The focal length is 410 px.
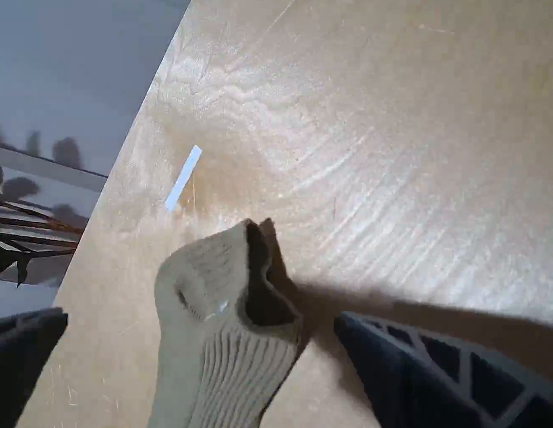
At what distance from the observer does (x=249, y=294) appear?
166mm

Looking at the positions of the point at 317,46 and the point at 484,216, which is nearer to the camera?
the point at 484,216

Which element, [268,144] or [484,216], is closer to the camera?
[484,216]

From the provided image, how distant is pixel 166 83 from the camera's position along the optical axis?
286 millimetres

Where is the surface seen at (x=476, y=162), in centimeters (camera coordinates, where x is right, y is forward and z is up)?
(6.5, 13.6, 1.6)

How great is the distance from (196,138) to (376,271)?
0.466 ft

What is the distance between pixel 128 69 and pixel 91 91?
17.2 centimetres

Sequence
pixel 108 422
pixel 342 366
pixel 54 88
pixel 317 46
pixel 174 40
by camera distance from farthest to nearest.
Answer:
pixel 54 88, pixel 174 40, pixel 108 422, pixel 317 46, pixel 342 366

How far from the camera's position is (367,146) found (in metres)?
0.16

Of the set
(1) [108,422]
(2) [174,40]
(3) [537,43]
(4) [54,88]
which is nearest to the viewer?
(3) [537,43]

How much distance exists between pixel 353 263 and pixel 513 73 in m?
0.08

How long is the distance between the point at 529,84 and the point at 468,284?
0.07 m

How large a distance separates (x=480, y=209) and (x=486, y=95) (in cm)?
3.8

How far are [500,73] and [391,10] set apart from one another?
0.187ft

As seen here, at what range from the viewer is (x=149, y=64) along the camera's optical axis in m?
1.59

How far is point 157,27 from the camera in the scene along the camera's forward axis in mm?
1532

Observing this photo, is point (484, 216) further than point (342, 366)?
No

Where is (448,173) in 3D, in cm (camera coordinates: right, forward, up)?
(5.8, 14.1, 1.3)

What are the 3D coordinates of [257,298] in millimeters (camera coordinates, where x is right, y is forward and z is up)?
(-7, 166, -34)

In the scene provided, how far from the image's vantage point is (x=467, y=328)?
128 millimetres

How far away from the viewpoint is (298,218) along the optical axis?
0.591 feet

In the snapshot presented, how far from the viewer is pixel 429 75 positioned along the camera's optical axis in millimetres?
152

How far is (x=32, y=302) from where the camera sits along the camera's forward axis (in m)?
1.76
